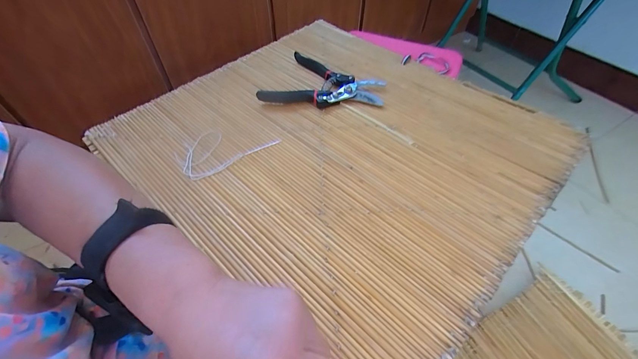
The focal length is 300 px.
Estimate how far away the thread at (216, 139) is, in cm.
42.4
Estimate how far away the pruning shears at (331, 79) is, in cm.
49.9
